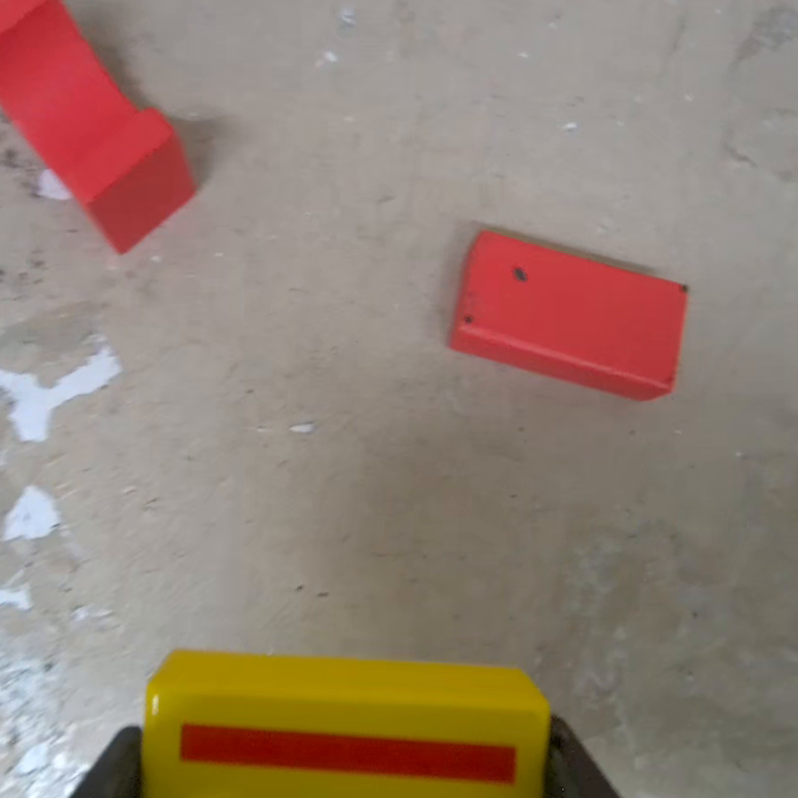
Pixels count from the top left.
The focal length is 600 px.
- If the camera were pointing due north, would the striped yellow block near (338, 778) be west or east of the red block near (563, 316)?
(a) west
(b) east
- a
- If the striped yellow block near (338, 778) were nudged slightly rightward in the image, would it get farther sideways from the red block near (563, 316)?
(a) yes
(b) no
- b
